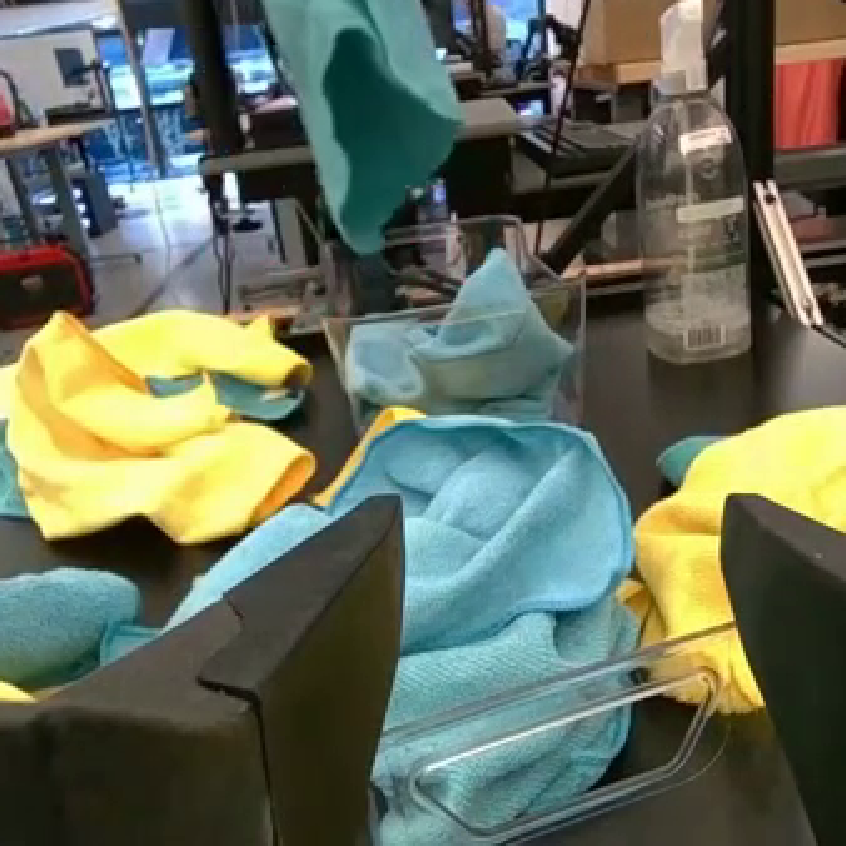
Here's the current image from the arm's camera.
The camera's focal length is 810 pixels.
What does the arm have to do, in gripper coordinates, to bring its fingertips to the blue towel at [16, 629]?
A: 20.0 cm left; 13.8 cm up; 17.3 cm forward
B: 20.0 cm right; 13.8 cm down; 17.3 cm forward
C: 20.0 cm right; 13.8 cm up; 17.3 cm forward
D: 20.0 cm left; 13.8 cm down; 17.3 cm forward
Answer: D
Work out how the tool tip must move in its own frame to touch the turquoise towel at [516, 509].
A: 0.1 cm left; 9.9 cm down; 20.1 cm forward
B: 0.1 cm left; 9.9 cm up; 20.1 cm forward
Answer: A
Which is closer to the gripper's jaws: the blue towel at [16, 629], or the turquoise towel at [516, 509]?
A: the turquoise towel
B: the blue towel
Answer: A
